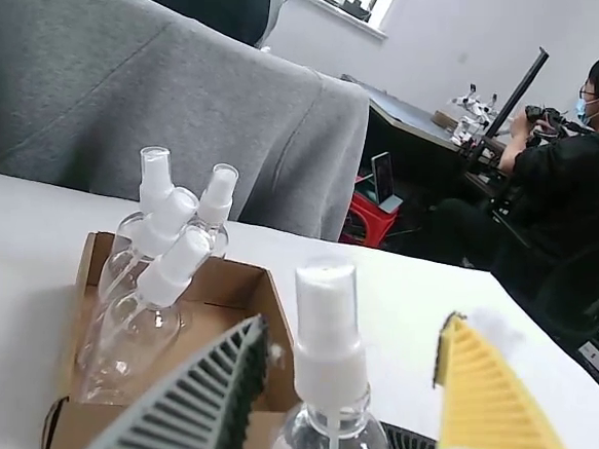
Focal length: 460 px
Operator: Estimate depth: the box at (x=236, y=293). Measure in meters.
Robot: I'd say 0.42 metres.
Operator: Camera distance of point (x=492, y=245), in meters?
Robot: Depth: 1.42 metres.
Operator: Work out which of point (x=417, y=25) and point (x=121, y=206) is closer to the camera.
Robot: Going with point (x=121, y=206).
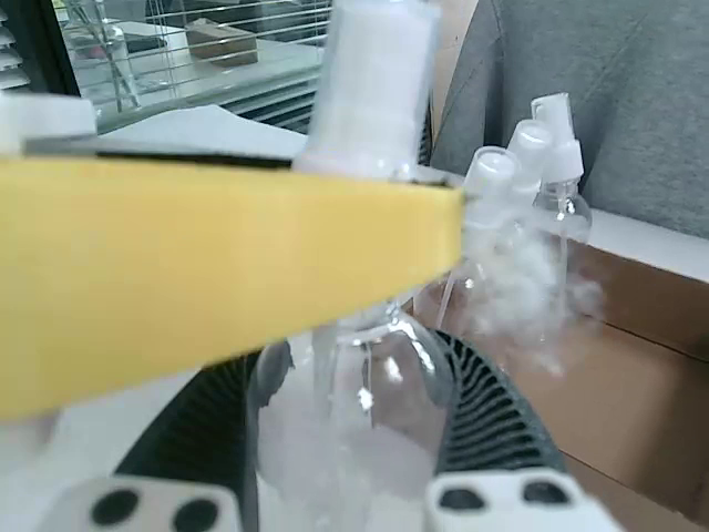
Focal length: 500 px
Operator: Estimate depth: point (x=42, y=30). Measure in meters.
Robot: I'd say 0.54 metres.
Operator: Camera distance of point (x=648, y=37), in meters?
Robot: Depth: 0.37 metres.
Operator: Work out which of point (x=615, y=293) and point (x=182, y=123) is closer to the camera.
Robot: Going with point (x=615, y=293).
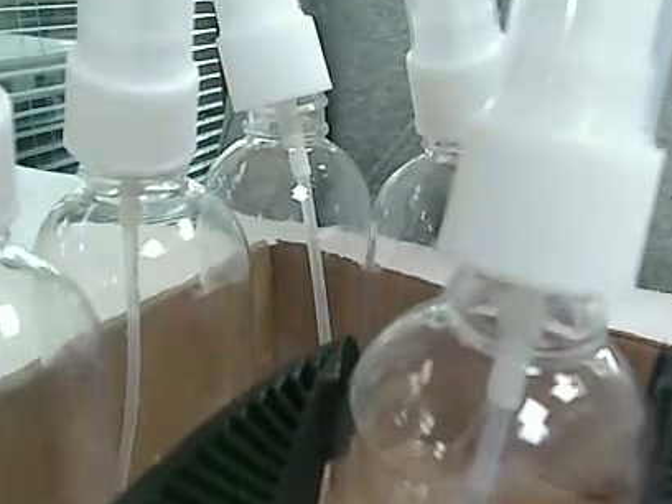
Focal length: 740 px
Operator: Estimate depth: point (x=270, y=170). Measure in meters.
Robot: I'd say 0.18 metres.
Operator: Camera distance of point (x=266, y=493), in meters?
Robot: Depth: 0.10 metres.
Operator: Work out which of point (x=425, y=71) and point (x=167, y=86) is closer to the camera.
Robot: Going with point (x=167, y=86).
